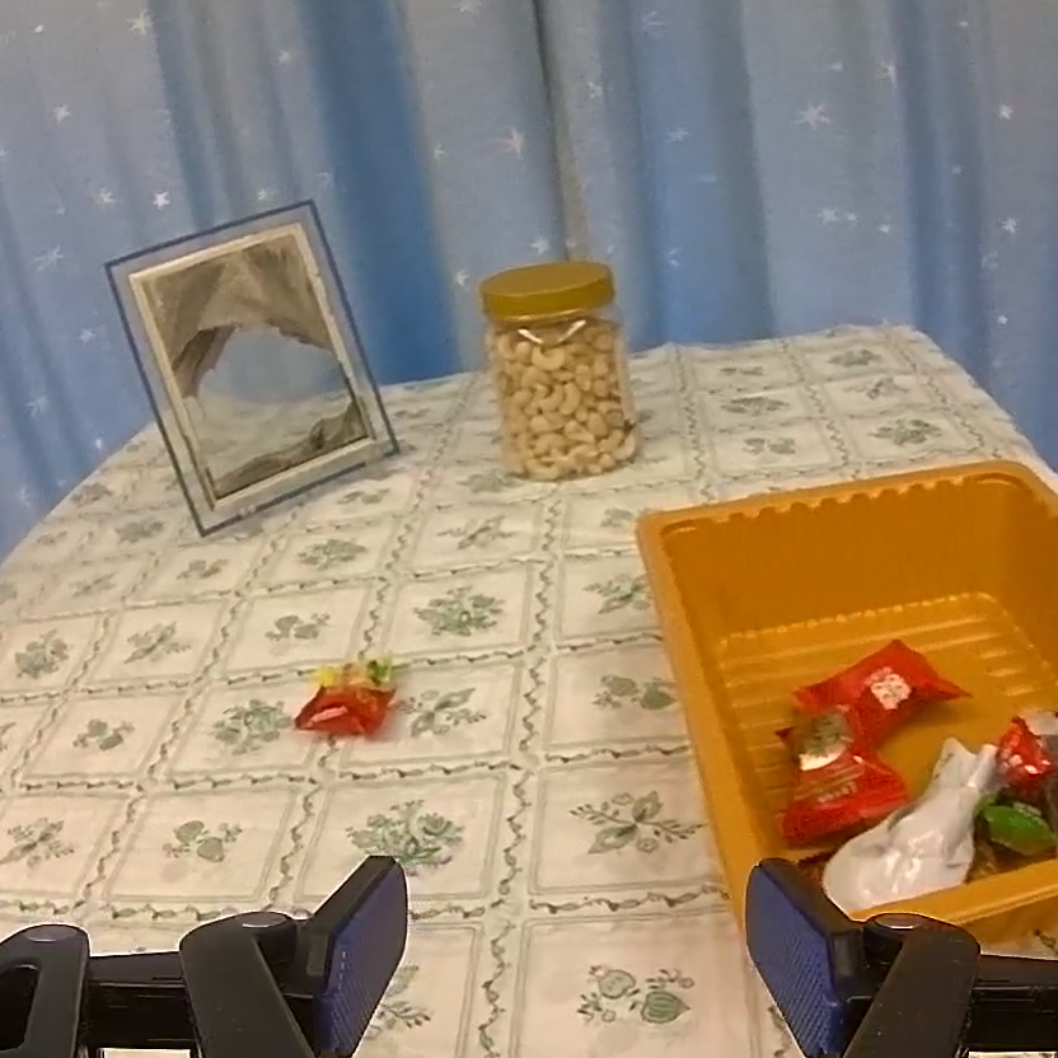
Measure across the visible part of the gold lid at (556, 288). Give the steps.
Physical size ~ 9.1 cm
Opposite edges: (482, 302), (613, 279)
Apparent size = sqrt((613 - 482)**2 + (302 - 279)**2) = 133 px
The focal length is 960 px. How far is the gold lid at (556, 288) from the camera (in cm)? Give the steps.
Depth = focal length * physical size / apparent size = 960 * 9.1 / 133 = 65.7 cm
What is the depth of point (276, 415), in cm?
67.9
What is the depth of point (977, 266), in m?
0.904
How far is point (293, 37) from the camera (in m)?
0.758
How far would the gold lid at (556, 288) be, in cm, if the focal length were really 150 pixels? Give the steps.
Depth = focal length * physical size / apparent size = 150 * 9.1 / 133 = 10.3 cm
